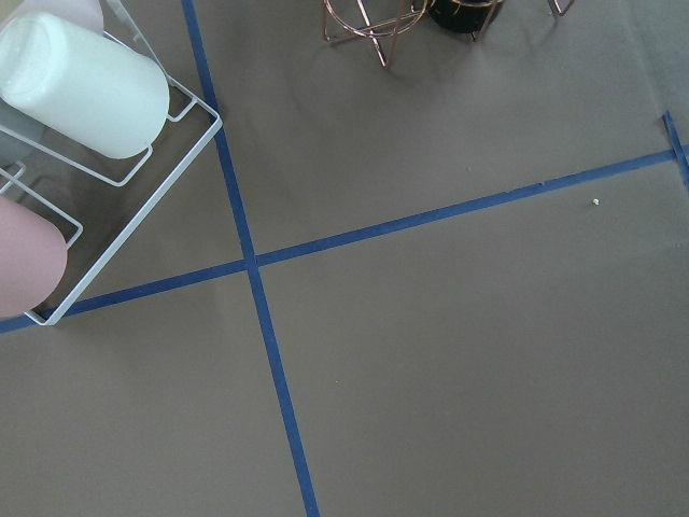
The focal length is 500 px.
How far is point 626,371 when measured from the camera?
428 millimetres

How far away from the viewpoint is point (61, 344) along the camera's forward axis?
16.20 inches

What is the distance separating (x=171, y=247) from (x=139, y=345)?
85 mm

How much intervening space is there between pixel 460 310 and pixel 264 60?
281mm

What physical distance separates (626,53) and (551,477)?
1.275 feet

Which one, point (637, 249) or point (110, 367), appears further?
point (637, 249)

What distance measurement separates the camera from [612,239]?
443mm

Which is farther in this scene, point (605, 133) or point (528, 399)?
point (605, 133)

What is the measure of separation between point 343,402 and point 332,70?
29.1 cm

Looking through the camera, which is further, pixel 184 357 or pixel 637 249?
pixel 637 249

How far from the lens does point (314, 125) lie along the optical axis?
44.5 centimetres

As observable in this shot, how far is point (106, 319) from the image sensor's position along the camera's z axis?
0.42m

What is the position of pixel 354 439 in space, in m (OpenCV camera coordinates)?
(0.008, 0.147, 0.412)

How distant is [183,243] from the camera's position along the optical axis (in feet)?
1.40

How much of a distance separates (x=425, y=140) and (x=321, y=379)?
228mm

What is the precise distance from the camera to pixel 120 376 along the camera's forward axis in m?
0.41

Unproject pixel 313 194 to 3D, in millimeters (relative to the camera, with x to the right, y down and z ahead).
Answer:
(-27, -58, 437)

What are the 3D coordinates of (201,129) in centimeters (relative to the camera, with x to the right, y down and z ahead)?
(-12.5, -11.5, 43.8)

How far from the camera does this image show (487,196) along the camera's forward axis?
443 mm

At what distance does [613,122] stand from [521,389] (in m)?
0.26

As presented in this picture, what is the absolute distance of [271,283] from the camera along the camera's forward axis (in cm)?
42.6
